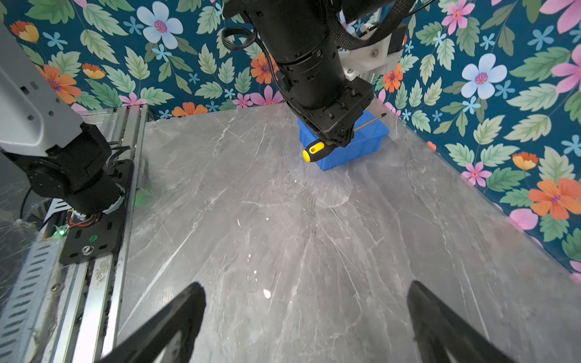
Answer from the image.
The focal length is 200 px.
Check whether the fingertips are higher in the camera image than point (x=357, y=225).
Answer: No.
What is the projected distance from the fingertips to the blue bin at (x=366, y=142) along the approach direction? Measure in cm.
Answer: 39.2 cm.
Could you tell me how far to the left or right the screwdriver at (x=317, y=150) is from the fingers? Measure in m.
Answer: Right: 0.025 m.
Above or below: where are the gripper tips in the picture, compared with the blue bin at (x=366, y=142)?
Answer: Below.
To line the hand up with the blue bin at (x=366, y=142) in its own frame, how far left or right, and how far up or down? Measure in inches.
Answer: Right: 6.1 in, down: 2.5 in.
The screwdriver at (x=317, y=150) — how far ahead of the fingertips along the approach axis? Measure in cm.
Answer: 19.2 cm.
